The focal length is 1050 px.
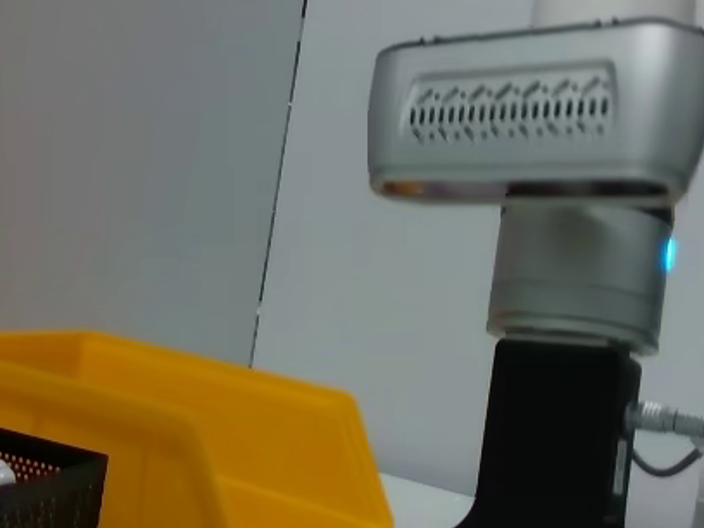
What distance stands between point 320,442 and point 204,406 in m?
0.074

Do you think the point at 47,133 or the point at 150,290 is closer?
the point at 47,133

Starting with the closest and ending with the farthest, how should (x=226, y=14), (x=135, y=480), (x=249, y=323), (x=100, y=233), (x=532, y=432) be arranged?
(x=532, y=432), (x=135, y=480), (x=100, y=233), (x=226, y=14), (x=249, y=323)

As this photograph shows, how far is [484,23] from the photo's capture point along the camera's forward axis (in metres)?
0.926

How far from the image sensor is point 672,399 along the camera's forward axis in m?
0.871

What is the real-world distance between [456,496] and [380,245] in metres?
0.231

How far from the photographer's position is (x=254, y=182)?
937mm

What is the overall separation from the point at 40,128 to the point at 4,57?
53mm

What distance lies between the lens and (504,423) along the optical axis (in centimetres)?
32.8

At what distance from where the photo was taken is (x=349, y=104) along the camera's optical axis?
3.152 feet

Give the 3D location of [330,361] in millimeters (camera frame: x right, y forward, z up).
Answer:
(-20, 961, -90)

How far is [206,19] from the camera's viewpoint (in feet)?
2.729

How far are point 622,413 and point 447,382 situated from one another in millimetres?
611

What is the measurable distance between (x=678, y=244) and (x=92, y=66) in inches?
18.99

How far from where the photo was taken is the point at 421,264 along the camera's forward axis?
93.6 centimetres

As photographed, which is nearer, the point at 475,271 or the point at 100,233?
the point at 100,233

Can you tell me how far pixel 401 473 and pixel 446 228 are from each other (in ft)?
0.730

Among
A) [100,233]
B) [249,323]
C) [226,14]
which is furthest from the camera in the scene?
[249,323]

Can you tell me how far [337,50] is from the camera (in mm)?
966

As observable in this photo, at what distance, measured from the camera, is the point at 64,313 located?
722 mm

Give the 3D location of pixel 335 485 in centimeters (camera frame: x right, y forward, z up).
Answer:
(-0.8, 53.3, -11.3)

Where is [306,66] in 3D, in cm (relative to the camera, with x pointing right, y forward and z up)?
(-4.2, 97.5, 18.2)
